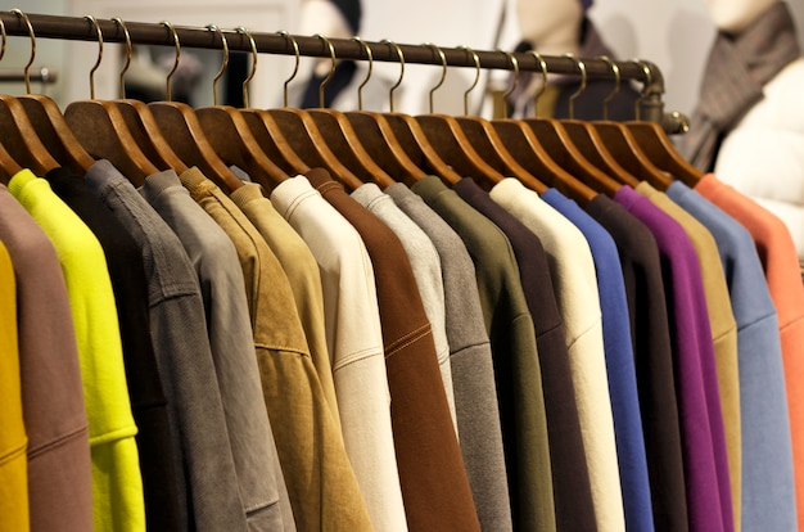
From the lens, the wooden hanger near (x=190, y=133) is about 2.03 meters away.
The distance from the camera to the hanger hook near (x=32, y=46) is 1.99 meters.
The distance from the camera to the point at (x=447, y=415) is 1.88 meters.
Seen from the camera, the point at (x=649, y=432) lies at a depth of 2.10 meters.
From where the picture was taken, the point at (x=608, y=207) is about 2.14 meters away.
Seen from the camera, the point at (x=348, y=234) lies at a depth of 1.87 meters.
